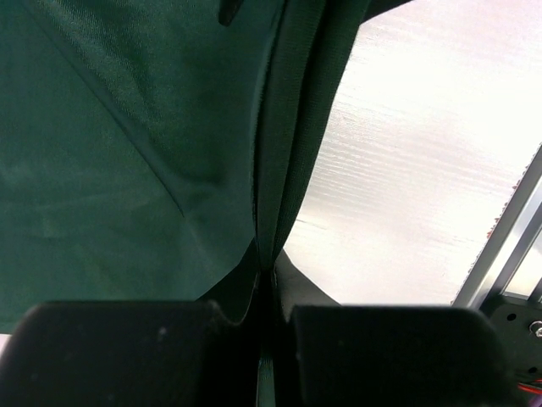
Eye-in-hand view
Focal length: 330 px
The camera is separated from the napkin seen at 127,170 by 7.2 inches.
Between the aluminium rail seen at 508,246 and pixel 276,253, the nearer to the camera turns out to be pixel 276,253.
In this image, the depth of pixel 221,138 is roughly 6.9 inches.
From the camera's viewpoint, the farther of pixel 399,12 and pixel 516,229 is pixel 516,229.
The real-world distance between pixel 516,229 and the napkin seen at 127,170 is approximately 9.3 inches.
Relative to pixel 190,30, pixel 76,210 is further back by 1.4 inches.
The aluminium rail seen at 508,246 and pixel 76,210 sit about 10.5 inches from each other.
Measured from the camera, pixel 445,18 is 6.3 inches away.
